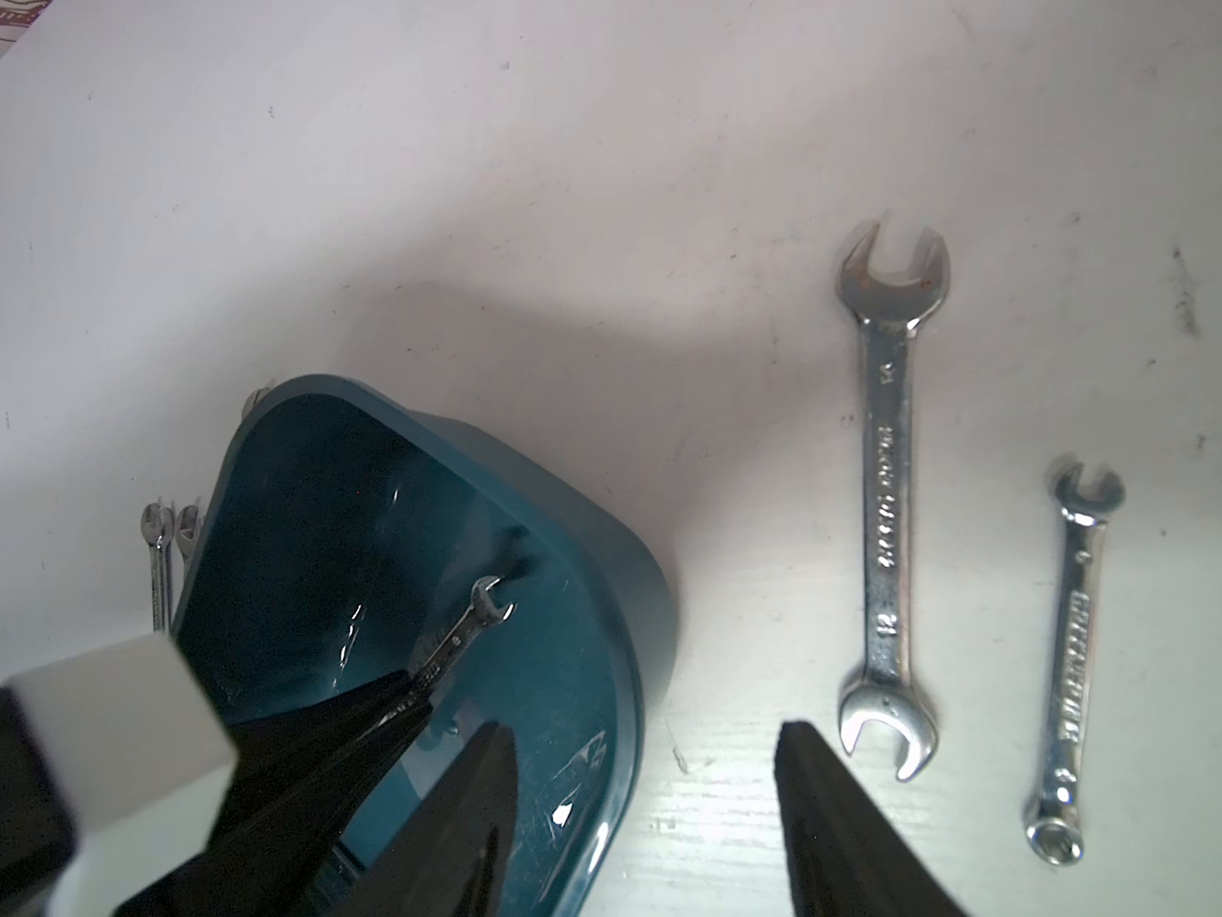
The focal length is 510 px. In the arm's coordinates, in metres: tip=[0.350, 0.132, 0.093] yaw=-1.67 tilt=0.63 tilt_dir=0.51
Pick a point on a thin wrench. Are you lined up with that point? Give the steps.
Thin wrench: pixel (157, 520)
Where the gripper would land if lowered straight down: (739, 625)
Error right in the picture ≈ -0.342 m
Error up in the picture ≈ 0.019 m
Picture right, in the arm's axes = (cos(yaw), sin(yaw)) = (cos(-1.67), sin(-1.67)) = (-0.099, -0.995)
Picture up, in the arm's axes = (-sin(yaw), cos(yaw)) = (0.995, -0.099)
Move = error right · picture right + error up · picture up = -0.342 · (-0.099, -0.995) + 0.019 · (0.995, -0.099) = (0.053, 0.338) m
New position = tip + move = (0.350, 0.132) + (0.053, 0.338) = (0.403, 0.470) m
Length of the move = √(0.053² + 0.338²) = 0.342 m
Lined up (within 0.02 m)? 0.342 ≥ 0.02, so no
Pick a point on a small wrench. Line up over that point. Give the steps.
Small wrench: pixel (1053, 819)
Where the gripper would land if lowered straight down: (739, 625)
Error right in the picture ≈ 0.084 m
Error up in the picture ≈ -0.039 m
Picture right, in the arm's axes = (cos(yaw), sin(yaw)) = (cos(-1.67), sin(-1.67)) = (-0.099, -0.995)
Picture up, in the arm's axes = (-sin(yaw), cos(yaw)) = (0.995, -0.099)
Move = error right · picture right + error up · picture up = 0.084 · (-0.099, -0.995) + (-0.039) · (0.995, -0.099) = (-0.047, -0.080) m
New position = tip + move = (0.350, 0.132) + (-0.047, -0.080) = (0.303, 0.052) m
Length of the move = √((-0.047)² + (-0.080)²) = 0.093 m
Lined up to begin with (within 0.02 m)? 0.093 ≥ 0.02, so no
